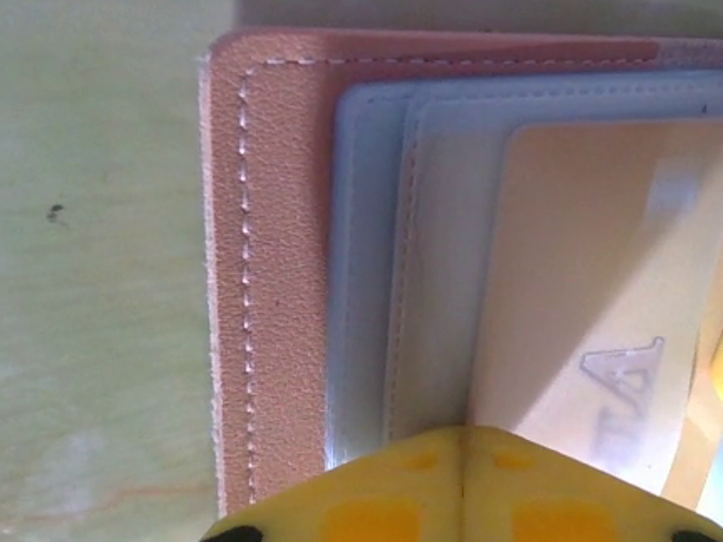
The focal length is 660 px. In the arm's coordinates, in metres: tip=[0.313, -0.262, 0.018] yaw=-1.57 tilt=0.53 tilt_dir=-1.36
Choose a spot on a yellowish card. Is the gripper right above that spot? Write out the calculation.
Yellowish card: at (606, 300)
Going straight down, the gripper lands at: (462, 420)
Error right in the image ≈ 0.021 m
Error up in the image ≈ 0.016 m
Image right, in the arm's axes = (cos(yaw), sin(yaw)) = (cos(-1.57), sin(-1.57)) = (0.001, -1.000)
Image up, in the arm's axes = (-sin(yaw), cos(yaw)) = (1.000, 0.001)
Move = error right × image right + error up × image up = 0.021 × (0.001, -1.000) + 0.016 × (1.000, 0.001) = (0.016, -0.021) m
Goal = tip + move = (0.313, -0.262) + (0.016, -0.021) = (0.329, -0.283) m
Length of the move = √(0.016² + (-0.021)²) = 0.026 m
Lined up (within 0.02 m)? 0.026 ≥ 0.02, so no
